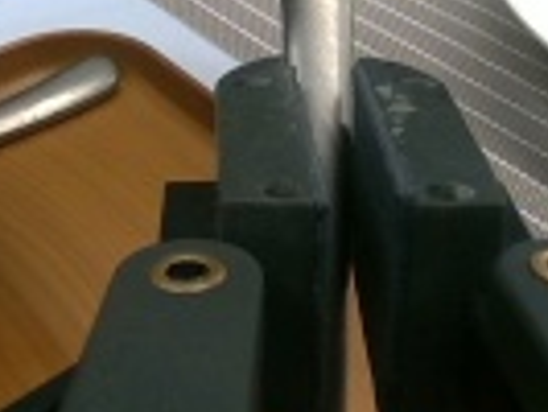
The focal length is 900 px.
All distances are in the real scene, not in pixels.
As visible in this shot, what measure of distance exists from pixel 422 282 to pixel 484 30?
10.09 inches

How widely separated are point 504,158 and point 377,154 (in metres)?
0.189

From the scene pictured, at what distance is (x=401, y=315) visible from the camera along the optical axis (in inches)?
3.24

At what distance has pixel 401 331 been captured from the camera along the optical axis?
0.083 metres

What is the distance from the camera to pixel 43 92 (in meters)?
0.276

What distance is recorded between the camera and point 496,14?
12.95 inches

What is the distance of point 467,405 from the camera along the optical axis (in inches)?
3.32

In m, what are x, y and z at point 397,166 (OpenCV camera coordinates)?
(0.012, -0.004, 0.084)

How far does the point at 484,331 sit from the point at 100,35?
23.5cm

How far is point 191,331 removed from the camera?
0.220ft

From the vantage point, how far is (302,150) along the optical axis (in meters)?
0.087

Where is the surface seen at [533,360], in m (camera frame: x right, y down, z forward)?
(0.019, 0.011, 0.067)

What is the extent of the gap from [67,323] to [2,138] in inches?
2.94

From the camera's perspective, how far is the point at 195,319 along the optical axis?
0.068m

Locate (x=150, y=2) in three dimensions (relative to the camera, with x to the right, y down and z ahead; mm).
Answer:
(-47, -77, 335)

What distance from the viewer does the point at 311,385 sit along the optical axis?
0.272 ft
